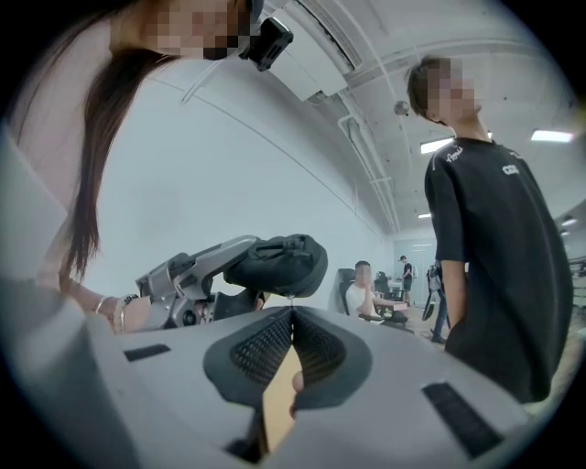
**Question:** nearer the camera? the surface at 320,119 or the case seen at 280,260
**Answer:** The case seen at 280,260, I think.

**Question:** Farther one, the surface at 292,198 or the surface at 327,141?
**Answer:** Farther: the surface at 327,141

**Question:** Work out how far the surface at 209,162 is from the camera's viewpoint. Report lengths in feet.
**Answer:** Somewhere near 2.3 feet.

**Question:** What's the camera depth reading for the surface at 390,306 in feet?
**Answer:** Close to 4.5 feet.

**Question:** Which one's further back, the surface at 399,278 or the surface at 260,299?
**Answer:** The surface at 399,278.

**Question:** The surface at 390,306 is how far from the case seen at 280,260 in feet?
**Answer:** approx 6.3 feet

